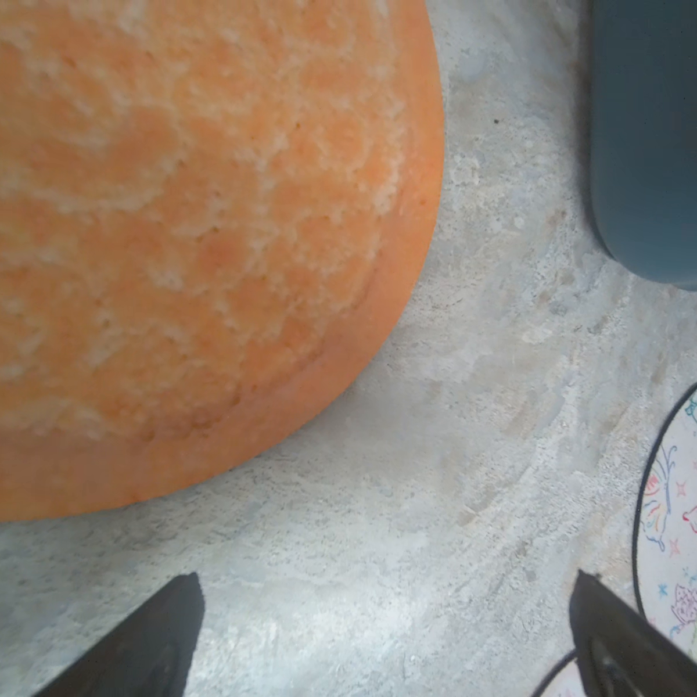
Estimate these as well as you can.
The Euclidean distance from the gripper fingertips to the plain orange coaster at (116, 240) is 0.100m.
